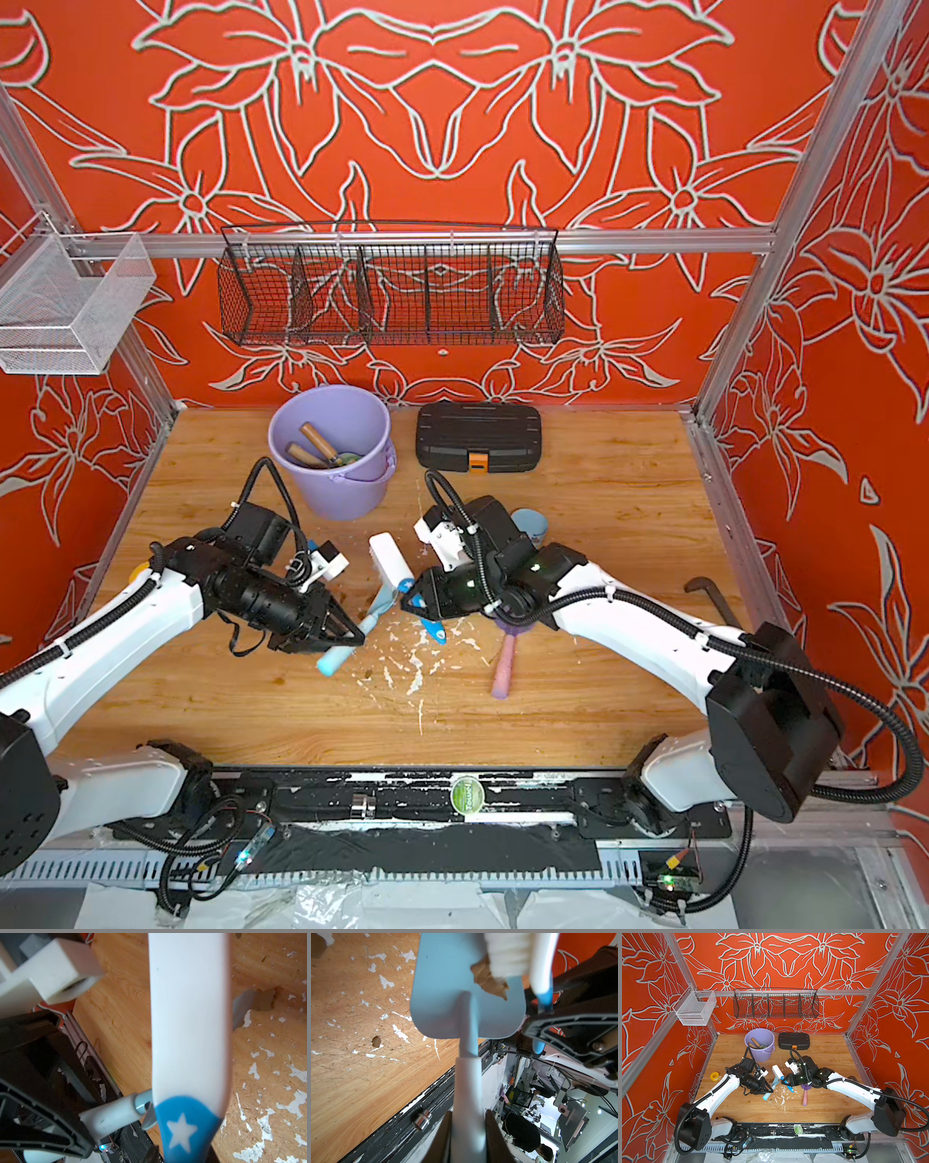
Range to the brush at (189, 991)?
Depth: 0.066 metres.

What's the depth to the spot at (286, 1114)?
Depth: 0.184 metres.

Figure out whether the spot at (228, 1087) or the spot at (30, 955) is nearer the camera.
The spot at (228, 1087), it seems.

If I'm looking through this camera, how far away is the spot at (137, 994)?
Approximately 0.385 metres.

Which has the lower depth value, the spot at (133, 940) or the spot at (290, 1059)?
The spot at (290, 1059), it seems.

